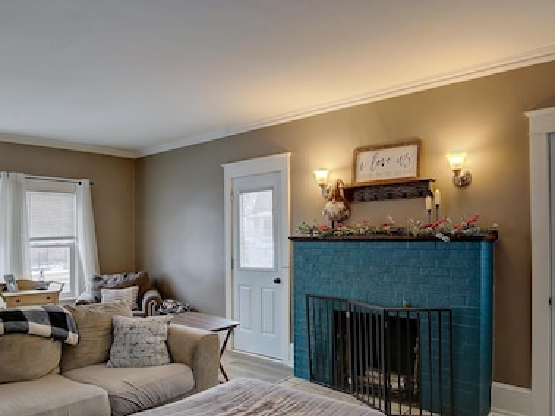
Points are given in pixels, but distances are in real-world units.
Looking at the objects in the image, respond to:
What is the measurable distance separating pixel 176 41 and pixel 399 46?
1477 mm

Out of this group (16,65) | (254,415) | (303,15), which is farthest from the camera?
(16,65)

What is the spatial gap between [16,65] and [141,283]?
323 cm

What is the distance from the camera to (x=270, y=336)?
4769mm

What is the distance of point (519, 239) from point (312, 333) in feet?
6.06

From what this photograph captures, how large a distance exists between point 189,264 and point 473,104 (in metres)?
3.73

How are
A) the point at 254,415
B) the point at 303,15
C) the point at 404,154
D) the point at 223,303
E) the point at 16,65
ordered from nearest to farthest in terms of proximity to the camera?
the point at 254,415 < the point at 303,15 < the point at 16,65 < the point at 404,154 < the point at 223,303

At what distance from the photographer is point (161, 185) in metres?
6.18

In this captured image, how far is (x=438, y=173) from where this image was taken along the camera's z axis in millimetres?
3732

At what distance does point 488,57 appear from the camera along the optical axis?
3.39 metres

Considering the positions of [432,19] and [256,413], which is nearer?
[256,413]

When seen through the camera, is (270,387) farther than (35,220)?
No

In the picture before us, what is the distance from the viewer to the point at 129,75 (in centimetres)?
355

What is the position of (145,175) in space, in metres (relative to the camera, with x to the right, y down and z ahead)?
(-1.92, -0.46, 6.46)

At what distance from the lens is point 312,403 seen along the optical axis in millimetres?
2288

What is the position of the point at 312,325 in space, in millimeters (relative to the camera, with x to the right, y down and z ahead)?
(318, 1096, 4069)

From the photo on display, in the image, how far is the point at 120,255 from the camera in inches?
251

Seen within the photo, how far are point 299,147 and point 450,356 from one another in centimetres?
245

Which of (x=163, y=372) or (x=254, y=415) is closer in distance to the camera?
(x=254, y=415)

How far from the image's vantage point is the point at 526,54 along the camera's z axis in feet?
10.9

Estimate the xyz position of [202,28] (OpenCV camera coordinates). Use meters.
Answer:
(-0.46, -1.08, 2.82)

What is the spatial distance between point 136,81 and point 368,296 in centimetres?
259

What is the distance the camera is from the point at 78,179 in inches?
234
